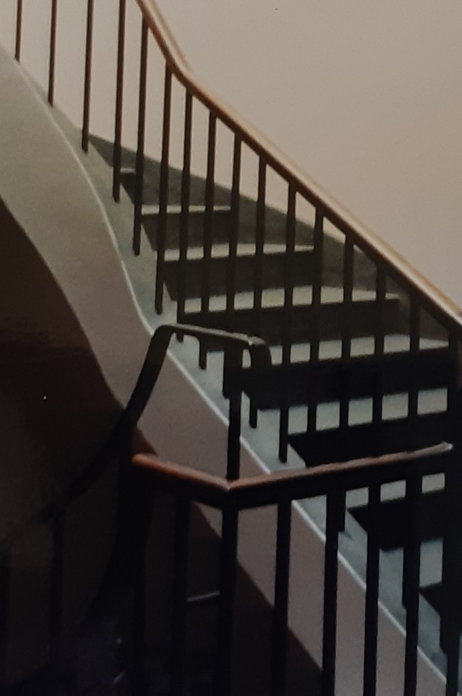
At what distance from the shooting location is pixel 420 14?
314cm

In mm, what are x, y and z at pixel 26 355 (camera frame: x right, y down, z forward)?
(-377, 13, 1872)

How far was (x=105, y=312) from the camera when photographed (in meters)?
2.22

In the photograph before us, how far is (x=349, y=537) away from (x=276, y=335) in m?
0.56

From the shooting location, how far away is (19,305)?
1.92 meters

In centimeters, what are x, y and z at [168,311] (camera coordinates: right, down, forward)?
(-16, -9, 251)

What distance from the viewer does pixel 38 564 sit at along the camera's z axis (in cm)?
198

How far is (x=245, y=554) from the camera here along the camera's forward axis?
2.52 metres

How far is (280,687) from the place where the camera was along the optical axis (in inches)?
66.9

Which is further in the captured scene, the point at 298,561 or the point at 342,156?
the point at 342,156

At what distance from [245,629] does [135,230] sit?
41.9 inches

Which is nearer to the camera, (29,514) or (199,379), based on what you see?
(29,514)

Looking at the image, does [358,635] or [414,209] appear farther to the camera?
[414,209]

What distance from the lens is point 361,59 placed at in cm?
322

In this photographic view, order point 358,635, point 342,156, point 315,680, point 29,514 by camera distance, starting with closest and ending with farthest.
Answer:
point 29,514 → point 358,635 → point 315,680 → point 342,156

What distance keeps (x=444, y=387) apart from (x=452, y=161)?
738 mm

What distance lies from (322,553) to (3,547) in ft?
2.57

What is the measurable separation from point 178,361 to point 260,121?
1187 mm

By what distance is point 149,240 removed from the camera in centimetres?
267

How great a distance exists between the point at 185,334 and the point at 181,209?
31cm

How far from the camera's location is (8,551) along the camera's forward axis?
1906mm

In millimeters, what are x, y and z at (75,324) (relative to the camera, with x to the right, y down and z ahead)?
(-315, -48, 2050)

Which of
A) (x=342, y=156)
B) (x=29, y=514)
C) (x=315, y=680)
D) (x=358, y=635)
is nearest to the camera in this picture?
(x=29, y=514)
